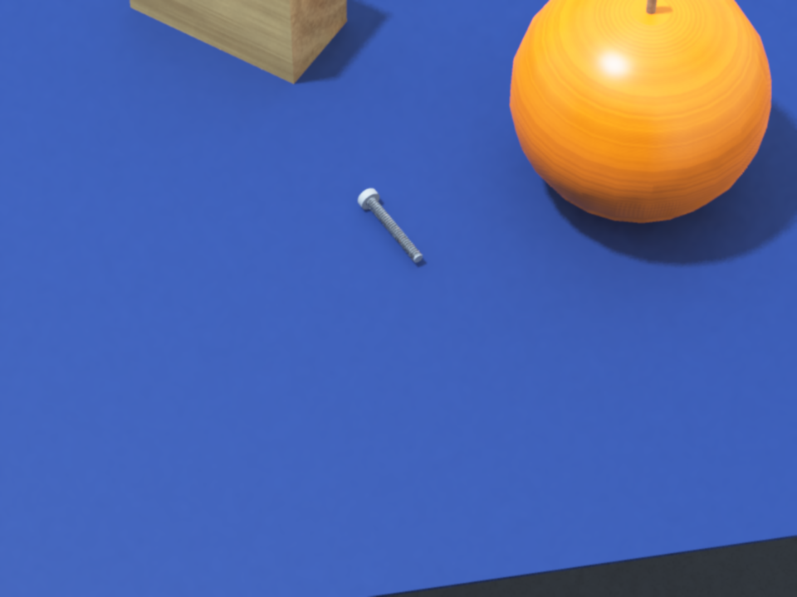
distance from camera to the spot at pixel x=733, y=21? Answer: 0.597 m
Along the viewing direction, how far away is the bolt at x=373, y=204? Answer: 0.629 m
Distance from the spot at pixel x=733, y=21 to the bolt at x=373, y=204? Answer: 0.107 m
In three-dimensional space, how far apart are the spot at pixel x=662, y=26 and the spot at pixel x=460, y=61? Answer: 0.090 m
